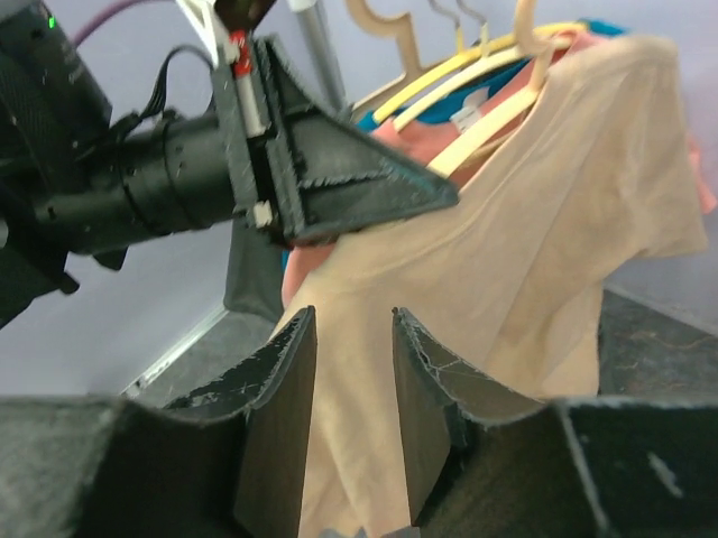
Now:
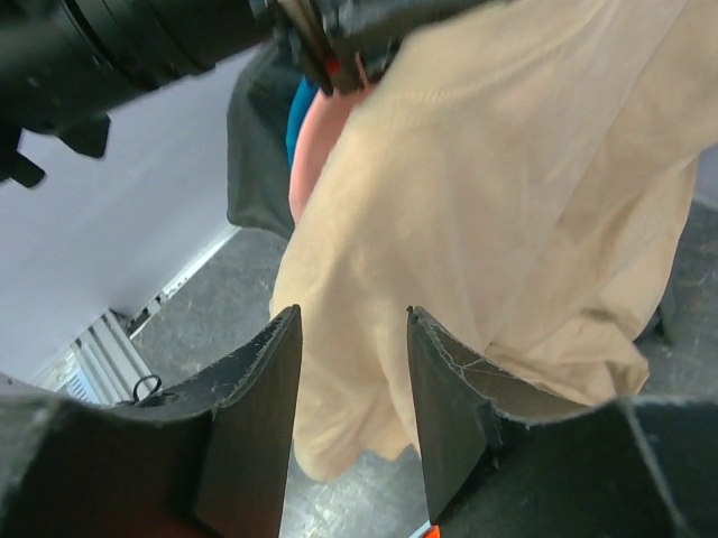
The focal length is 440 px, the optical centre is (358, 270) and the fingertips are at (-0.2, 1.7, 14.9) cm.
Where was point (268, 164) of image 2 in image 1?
[264, 260]
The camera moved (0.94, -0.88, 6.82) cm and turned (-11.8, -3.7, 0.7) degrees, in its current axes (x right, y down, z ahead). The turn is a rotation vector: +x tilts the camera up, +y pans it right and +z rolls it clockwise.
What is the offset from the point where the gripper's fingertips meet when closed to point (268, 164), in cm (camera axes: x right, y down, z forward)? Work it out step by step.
Match in image 1: (264, 260)
Lens distortion: small
With the camera's turn undone = (264, 260) rotated by (11.8, 3.7, -0.7) degrees = (291, 169)
Disparity in x = 291 − 268 = 23 px
Pixels from centre = 291 − 358 = -67 px
Depth = (focal length × move right − pixels from centre × move ahead) ÷ disparity = (440 × 0.94 − (-67) × 6.82) ÷ 23 = (413.6 − (-456.94)) ÷ 23 = 870.54 ÷ 23 = 37.8 cm
Right of the camera = (x − centre x) × depth ÷ focal length = (268 − 358) × 37.8 ÷ 440 = -7.7 cm
Down from the camera = (y − centre y) × depth ÷ focal length = (164 − 270) × 37.8 ÷ 440 = -9.1 cm
Offset = (right, down, depth) − fingertips = (-7.7, -9.1, 37.8) − (-0.2, 1.7, 14.9) = (-7.5, -10.8, 22.9) cm
Between the fingers? no
